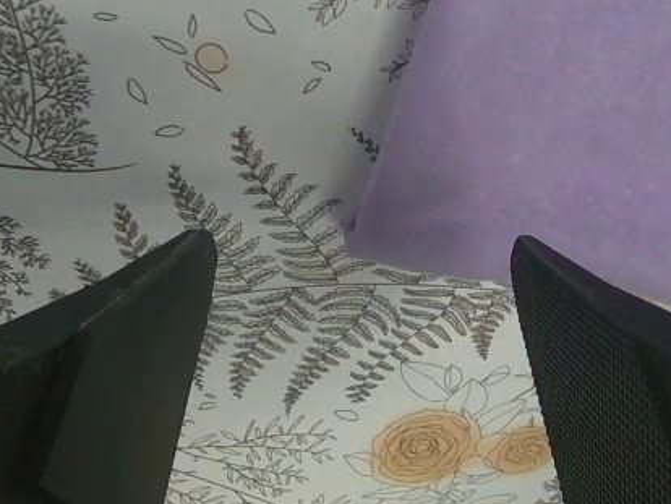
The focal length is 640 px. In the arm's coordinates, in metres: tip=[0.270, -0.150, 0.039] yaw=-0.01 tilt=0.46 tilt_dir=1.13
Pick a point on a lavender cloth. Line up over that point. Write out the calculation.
Lavender cloth: at (647, 86)
Going straight down, the gripper lands at: (339, 197)
Gap right in the picture ≈ 0.081 m
Gap up in the picture ≈ 0.030 m
Picture right, in the arm's axes = (cos(yaw), sin(yaw)) = (cos(-0.01), sin(-0.01)) = (1.000, -0.010)
Picture up, in the arm's axes = (-sin(yaw), cos(yaw)) = (0.010, 1.000)
Move = gap right × picture right + gap up × picture up = 0.081 × (1.000, -0.010) + 0.030 × (0.010, 1.000) = (0.081, 0.029) m
New position = tip + move = (0.270, -0.150) + (0.081, 0.029) = (0.351, -0.121) m
Length of the move = √(0.081² + 0.029²) = 0.086 m
Lined up before the move (within 0.02 m)? 0.086 ≥ 0.02, so no
